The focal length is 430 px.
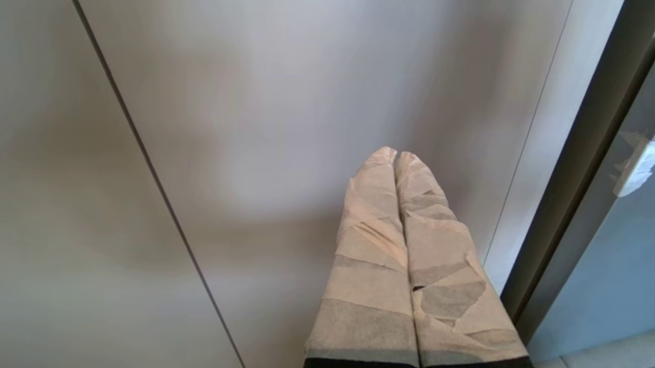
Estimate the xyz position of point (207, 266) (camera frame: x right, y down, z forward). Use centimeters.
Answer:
(-16.3, 11.2, 59.4)

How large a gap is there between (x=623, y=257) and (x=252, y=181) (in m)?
0.605

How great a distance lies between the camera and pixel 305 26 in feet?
1.281

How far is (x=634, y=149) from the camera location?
50.5 centimetres

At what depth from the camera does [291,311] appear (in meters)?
0.720

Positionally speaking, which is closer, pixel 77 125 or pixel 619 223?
pixel 77 125

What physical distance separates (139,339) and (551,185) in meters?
0.691

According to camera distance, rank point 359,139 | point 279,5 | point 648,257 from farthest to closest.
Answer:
point 648,257
point 359,139
point 279,5

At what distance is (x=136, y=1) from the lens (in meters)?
0.350

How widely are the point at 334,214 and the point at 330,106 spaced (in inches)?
6.72

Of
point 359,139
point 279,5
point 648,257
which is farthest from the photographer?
point 648,257

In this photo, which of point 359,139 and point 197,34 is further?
point 359,139

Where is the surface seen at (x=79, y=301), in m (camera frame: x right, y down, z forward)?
(-0.326, 0.155, 0.584)

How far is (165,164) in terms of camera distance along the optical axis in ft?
1.519

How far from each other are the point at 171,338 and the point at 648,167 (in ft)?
2.371

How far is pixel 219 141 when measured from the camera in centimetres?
45.8

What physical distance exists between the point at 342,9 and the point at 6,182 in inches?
14.29

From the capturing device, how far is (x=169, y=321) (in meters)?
0.662

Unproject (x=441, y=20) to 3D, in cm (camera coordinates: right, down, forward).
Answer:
(10.9, -15.8, 41.3)

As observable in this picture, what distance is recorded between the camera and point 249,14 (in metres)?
0.374

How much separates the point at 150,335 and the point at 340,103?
0.481m

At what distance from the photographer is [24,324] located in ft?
1.940

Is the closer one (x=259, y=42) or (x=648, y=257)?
(x=259, y=42)
